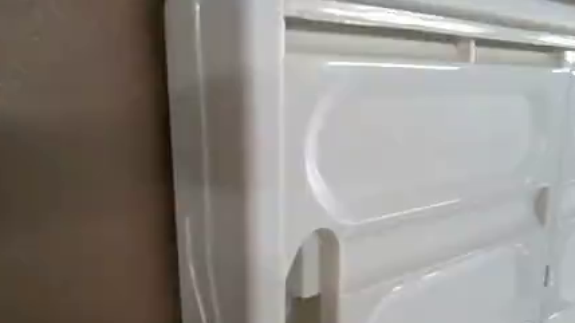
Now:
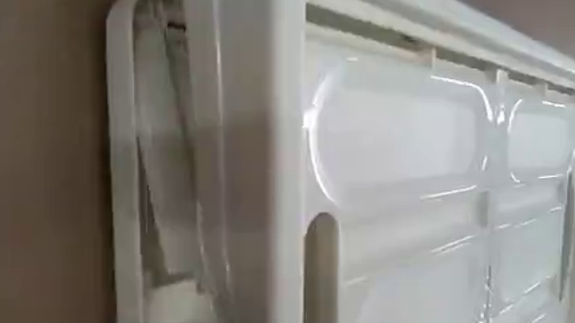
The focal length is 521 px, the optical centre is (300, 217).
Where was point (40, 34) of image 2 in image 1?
[87, 21]
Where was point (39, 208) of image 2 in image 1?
[92, 219]
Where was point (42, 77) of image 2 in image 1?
[90, 71]
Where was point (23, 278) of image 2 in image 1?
[77, 295]
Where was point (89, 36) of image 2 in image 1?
[143, 20]
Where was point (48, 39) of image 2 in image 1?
[96, 27]
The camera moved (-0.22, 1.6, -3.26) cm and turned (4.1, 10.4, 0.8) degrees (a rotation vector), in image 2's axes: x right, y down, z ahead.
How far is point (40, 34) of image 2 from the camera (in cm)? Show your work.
In image 1: (87, 21)
Lens distortion: small
With the camera's turn undone = (87, 21) rotated by (-4.1, -10.4, -0.8) degrees = (-29, 50)
Shift in x = -29 - 40 = -69 px
Pixels from centre = -29 - 300 = -329 px
Depth = (focal length × move right - pixels from centre × move ahead) / shift = (521 × (-0.22) - (-329) × (-3.26)) / (-69) = (-114.62 - 1072.54) / (-69) = -1187.16 / (-69) = 17.2 cm
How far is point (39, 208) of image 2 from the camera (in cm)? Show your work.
In image 1: (92, 219)
Lens distortion: small
With the camera's turn undone = (92, 219) rotated by (-4.1, -10.4, -0.8) degrees = (-28, 262)
Shift in x = -28 - 39 = -67 px
Pixels from centre = -28 - 300 = -328 px
Depth = (focal length × move right - pixels from centre × move ahead) / shift = (521 × (-0.22) - (-328) × (-3.26)) / (-67) = (-114.62 - 1069.28) / (-67) = -1183.9 / (-67) = 17.7 cm
